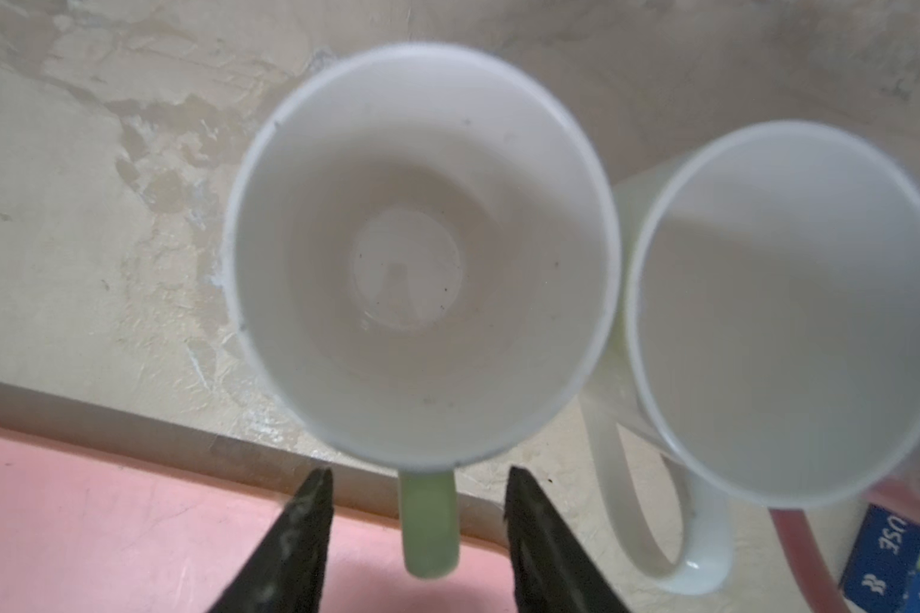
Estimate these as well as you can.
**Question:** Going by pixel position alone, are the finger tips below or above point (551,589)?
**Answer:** The finger tips appear above point (551,589) in the picture.

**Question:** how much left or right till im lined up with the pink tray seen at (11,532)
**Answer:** Probably 168 millimetres left.

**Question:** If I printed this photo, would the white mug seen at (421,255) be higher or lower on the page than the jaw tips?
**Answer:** In the photo, the white mug seen at (421,255) appears higher than the jaw tips.

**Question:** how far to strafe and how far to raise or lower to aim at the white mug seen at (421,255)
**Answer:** Slide 2 millimetres right and 9 millimetres up.

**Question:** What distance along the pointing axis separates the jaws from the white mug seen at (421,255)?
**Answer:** About 107 millimetres, forward only.

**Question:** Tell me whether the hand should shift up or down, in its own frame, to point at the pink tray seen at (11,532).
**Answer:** It's down.

